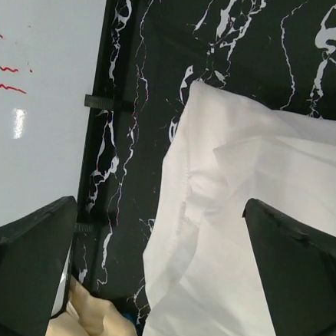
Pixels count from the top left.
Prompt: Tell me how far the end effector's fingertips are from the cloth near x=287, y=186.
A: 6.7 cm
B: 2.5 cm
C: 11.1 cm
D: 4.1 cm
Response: C

